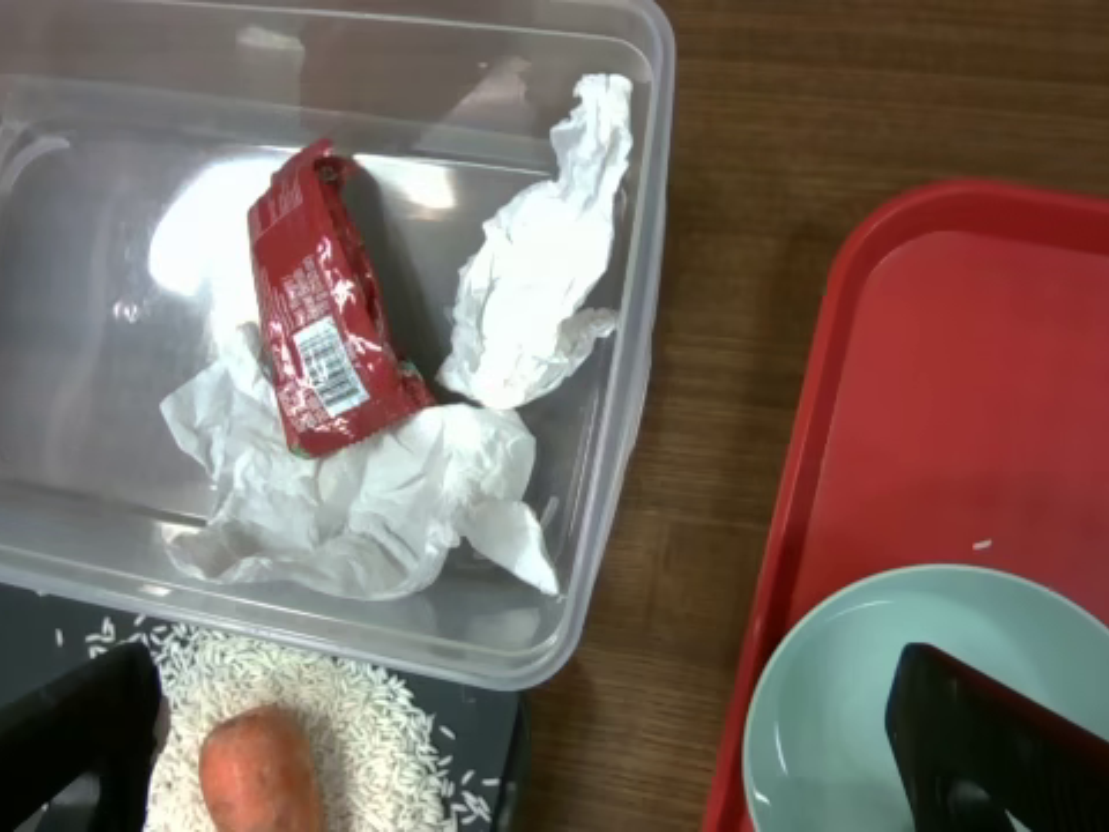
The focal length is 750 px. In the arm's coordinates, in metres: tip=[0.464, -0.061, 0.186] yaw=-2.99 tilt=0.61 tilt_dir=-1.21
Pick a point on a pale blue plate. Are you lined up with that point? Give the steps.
Pale blue plate: at (821, 777)
Spot straight below the gripper: (580, 610)
Error right in the picture ≈ 0.075 m
Error up in the picture ≈ -0.066 m
Picture right, in the arm's axes = (cos(yaw), sin(yaw)) = (cos(-2.99), sin(-2.99)) = (-0.989, -0.151)
Picture up, in the arm's axes = (-sin(yaw), cos(yaw)) = (0.151, -0.989)
Move = error right * picture right + error up * picture up = 0.075 * (-0.989, -0.151) + (-0.066) * (0.151, -0.989) = (-0.084, 0.054) m
Goal = tip + move = (0.464, -0.061) + (-0.084, 0.054) = (0.380, -0.007) m
Distance to move = sqrt((-0.084)^2 + 0.054^2) = 0.100 m
Lined up (within 0.02 m)? 0.100 >= 0.02, so no
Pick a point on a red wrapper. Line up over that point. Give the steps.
Red wrapper: at (350, 391)
Spot straight below the gripper: (580, 610)
Error right in the picture ≈ -0.086 m
Error up in the picture ≈ 0.066 m
Picture right, in the arm's axes = (cos(yaw), sin(yaw)) = (cos(-2.99), sin(-2.99)) = (-0.989, -0.151)
Picture up, in the arm's axes = (-sin(yaw), cos(yaw)) = (0.151, -0.989)
Move = error right * picture right + error up * picture up = -0.086 * (-0.989, -0.151) + 0.066 * (0.151, -0.989) = (0.095, -0.052) m
Goal = tip + move = (0.464, -0.061) + (0.095, -0.052) = (0.559, -0.113) m
Distance to move = sqrt(0.095^2 + (-0.052)^2) = 0.108 m
Lined up before the move (within 0.02 m)? 0.108 >= 0.02, so no
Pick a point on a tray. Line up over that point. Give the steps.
Tray: at (1031, 428)
Spot straight below the gripper: (580, 610)
Error right in the picture ≈ 0.152 m
Error up in the picture ≈ 0.055 m
Picture right, in the arm's axes = (cos(yaw), sin(yaw)) = (cos(-2.99), sin(-2.99)) = (-0.989, -0.151)
Picture up, in the arm's axes = (-sin(yaw), cos(yaw)) = (0.151, -0.989)
Move = error right * picture right + error up * picture up = 0.152 * (-0.989, -0.151) + 0.055 * (0.151, -0.989) = (-0.142, -0.077) m
Goal = tip + move = (0.464, -0.061) + (-0.142, -0.077) = (0.322, -0.138) m
Distance to move = sqrt((-0.142)^2 + (-0.077)^2) = 0.162 m
Lined up before the move (within 0.02 m)? 0.162 >= 0.02, so no
